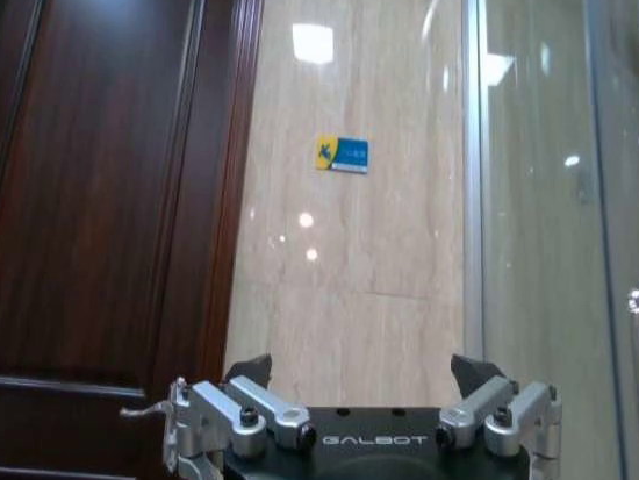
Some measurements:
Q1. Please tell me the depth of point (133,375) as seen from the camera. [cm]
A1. ~86.3 centimetres

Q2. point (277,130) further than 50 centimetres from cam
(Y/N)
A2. Y

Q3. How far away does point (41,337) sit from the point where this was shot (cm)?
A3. ~88.0 centimetres

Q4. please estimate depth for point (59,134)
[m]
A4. ~0.988 metres

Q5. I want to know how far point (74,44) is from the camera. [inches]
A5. ~41.1 inches

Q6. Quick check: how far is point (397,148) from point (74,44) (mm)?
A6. ~882 millimetres

